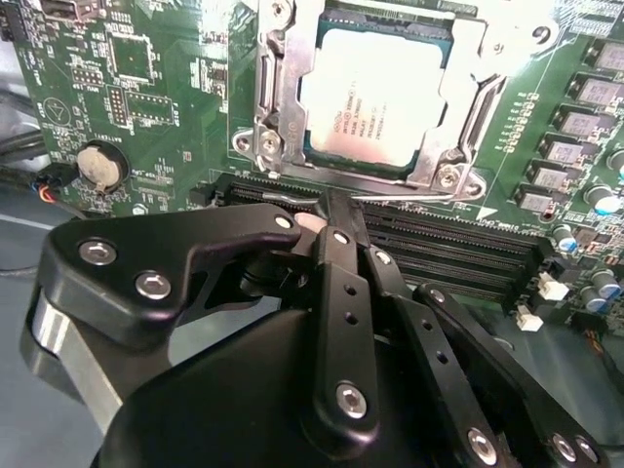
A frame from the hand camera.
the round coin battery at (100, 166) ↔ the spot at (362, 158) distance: 118 mm
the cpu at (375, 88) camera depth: 131 mm
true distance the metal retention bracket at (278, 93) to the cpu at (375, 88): 35 mm
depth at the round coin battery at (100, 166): 173 mm
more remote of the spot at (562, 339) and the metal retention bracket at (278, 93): the spot at (562, 339)
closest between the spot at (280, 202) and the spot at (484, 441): the spot at (484, 441)
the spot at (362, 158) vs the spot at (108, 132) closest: the spot at (362, 158)
